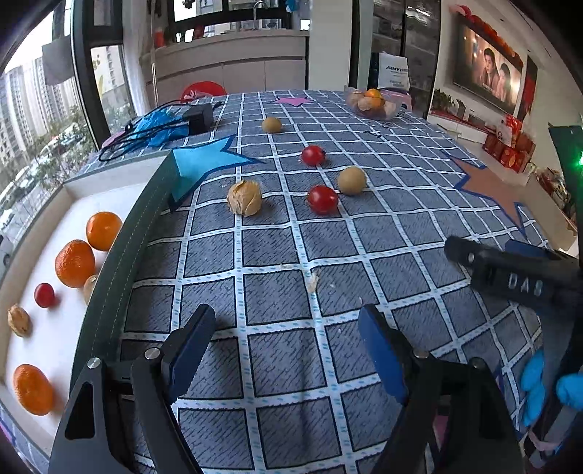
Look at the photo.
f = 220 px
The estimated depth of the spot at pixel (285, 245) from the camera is 158 millimeters.
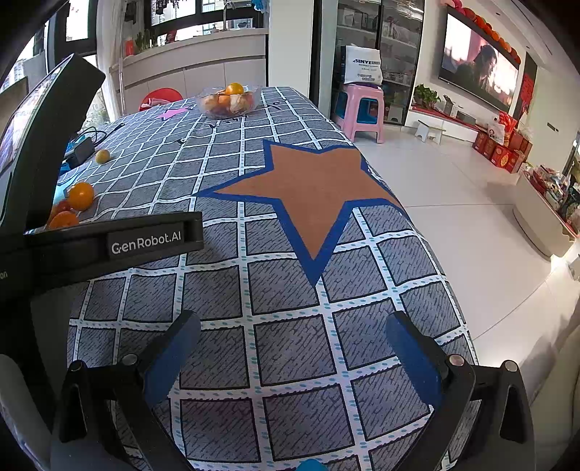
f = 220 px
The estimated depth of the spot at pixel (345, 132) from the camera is 1499 millimeters.
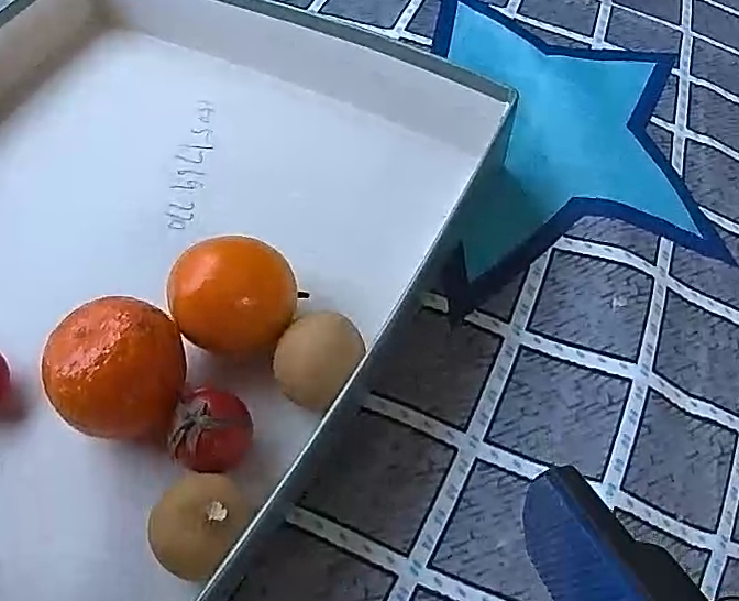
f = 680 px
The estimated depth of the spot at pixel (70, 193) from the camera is 228 millimeters.
